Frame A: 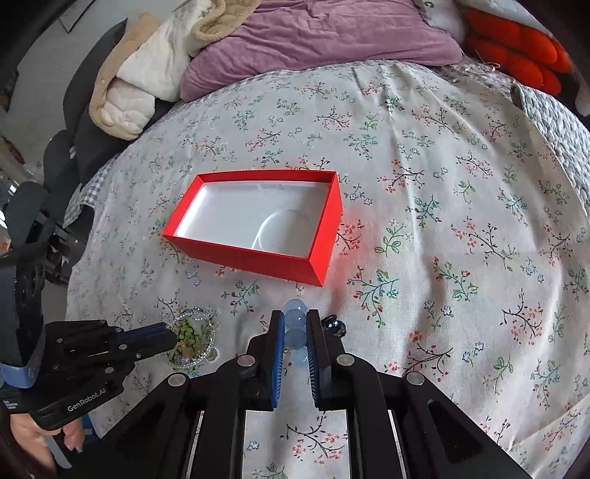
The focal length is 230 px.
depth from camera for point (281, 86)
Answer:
0.349 m
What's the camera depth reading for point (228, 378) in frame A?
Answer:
0.065 m
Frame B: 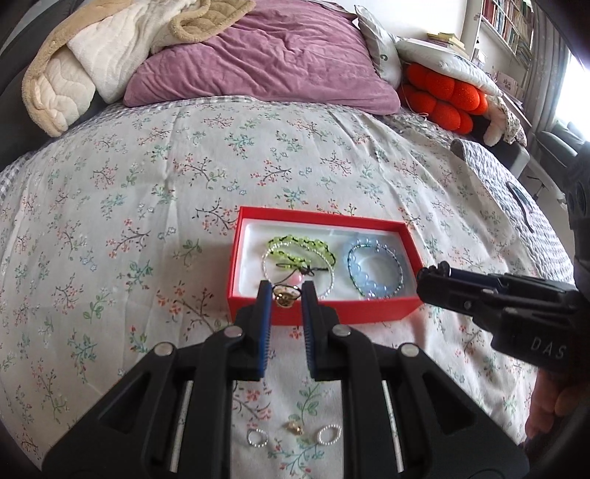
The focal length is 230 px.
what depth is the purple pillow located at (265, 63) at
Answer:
0.464 m
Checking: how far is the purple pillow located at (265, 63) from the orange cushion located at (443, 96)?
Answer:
0.634 m
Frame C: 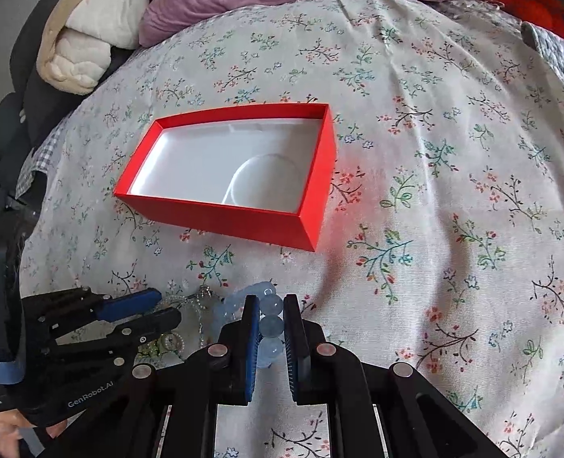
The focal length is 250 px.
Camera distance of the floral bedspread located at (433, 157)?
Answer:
0.177 m
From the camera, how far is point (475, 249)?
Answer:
0.135 m
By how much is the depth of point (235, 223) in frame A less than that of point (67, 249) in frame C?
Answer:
0.041 m
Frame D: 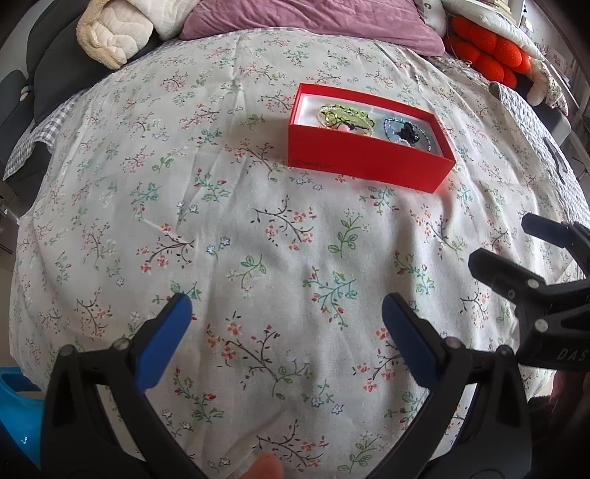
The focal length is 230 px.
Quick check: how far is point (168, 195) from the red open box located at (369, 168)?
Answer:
0.210 m
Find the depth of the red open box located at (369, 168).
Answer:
0.216 m
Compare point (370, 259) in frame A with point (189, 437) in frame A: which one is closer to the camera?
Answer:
point (189, 437) in frame A
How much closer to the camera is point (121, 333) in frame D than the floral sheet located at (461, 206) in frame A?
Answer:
0.052 m
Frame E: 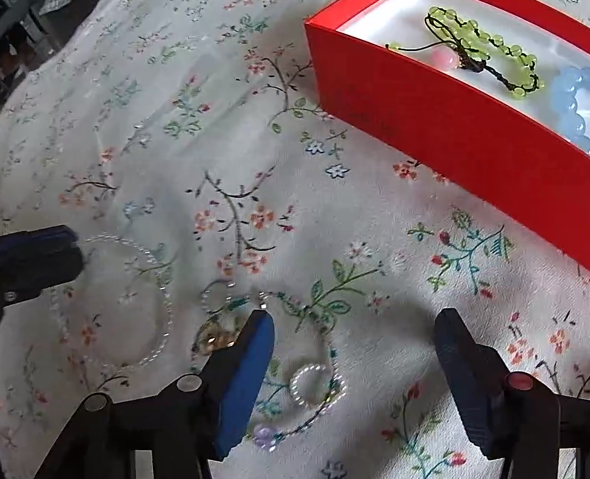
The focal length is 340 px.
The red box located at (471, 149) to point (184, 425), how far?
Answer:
0.129 m
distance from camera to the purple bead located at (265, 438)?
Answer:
0.119 m
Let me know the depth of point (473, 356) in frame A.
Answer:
0.132 m
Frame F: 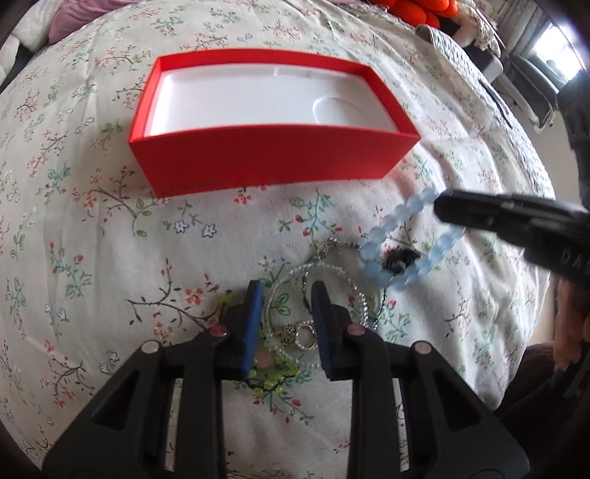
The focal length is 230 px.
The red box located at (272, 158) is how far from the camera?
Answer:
0.124 m
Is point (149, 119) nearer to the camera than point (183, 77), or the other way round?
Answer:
point (149, 119)
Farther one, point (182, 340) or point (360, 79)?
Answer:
point (360, 79)
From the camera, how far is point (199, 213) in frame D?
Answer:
0.204 m
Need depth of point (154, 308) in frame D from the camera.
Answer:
0.161 m
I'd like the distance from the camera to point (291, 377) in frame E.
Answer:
0.127 m
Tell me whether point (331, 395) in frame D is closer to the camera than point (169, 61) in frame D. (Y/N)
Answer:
Y
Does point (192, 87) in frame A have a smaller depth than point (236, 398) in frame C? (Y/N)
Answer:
N
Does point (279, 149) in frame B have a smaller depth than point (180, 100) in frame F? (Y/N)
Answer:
N
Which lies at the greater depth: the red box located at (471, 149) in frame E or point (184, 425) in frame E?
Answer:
the red box located at (471, 149) in frame E
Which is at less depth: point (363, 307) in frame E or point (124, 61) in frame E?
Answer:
point (363, 307) in frame E
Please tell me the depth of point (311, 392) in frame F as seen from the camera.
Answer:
0.111 m
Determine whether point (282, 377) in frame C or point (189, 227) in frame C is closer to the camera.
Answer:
point (282, 377) in frame C
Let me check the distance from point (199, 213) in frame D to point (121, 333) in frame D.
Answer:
0.135 m
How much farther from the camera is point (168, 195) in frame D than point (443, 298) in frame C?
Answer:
0.078 m
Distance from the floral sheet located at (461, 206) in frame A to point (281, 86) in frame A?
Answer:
0.383 m
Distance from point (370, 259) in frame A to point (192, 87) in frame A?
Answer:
0.688 m
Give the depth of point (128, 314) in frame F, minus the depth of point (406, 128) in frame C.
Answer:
-0.091 m
